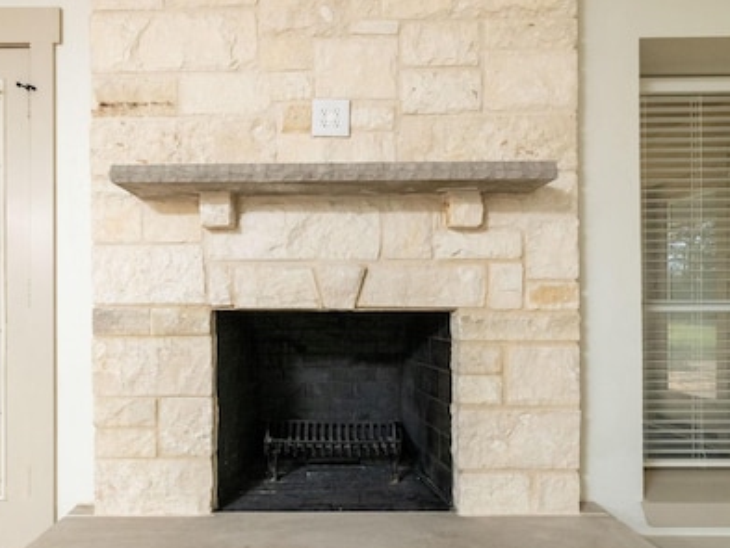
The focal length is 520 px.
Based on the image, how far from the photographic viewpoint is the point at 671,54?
7.12 feet

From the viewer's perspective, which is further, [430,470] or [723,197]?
[723,197]

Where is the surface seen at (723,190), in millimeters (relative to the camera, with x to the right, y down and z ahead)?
(1489, -337, 2413)

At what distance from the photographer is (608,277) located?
193 centimetres

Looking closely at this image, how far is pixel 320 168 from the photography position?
1.54 m

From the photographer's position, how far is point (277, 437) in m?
2.06

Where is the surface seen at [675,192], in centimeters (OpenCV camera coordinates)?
(129, -33, 240)

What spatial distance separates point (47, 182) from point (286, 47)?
979 millimetres

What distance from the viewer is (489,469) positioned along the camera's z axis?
5.66 ft

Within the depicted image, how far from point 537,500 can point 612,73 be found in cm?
149

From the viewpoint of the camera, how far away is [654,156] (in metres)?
2.40

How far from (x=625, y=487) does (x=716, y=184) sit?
1.35 metres

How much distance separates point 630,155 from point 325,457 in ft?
5.12

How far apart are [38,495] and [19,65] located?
157cm

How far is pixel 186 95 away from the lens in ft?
5.75

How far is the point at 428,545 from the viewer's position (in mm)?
1486

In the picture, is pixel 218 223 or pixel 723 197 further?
pixel 723 197

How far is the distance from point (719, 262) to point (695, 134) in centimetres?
55

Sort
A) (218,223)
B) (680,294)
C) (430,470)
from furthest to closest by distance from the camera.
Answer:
(680,294)
(430,470)
(218,223)

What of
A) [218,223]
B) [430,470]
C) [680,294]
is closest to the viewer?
[218,223]

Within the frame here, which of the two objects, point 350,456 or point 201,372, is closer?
point 201,372

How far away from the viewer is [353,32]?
1815mm

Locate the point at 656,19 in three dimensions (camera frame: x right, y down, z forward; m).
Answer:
(1.01, -0.88, 2.04)
